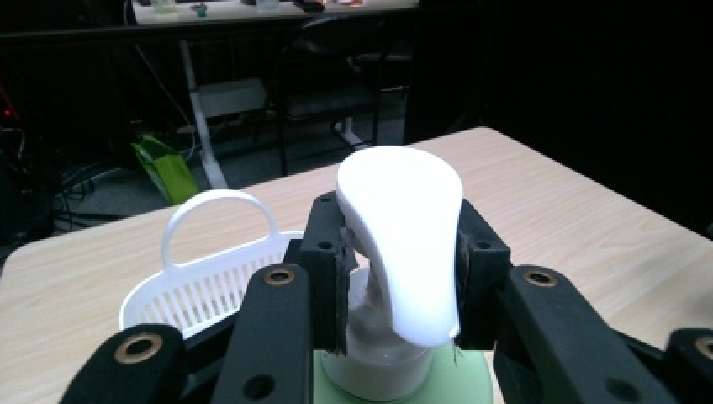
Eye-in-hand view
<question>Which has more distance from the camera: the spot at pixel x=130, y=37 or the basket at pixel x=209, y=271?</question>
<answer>The farther one is the spot at pixel x=130, y=37.</answer>
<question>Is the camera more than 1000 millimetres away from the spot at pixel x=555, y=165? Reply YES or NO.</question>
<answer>NO.</answer>
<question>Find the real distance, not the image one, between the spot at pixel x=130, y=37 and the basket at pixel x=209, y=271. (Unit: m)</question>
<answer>About 0.860 metres.</answer>
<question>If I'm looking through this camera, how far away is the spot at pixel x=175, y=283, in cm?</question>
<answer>The depth is 29.2 centimetres.</answer>
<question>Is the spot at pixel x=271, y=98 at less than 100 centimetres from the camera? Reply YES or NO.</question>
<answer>NO.</answer>
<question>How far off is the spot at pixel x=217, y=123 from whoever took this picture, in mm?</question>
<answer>It's roughly 1958 millimetres from the lens.</answer>
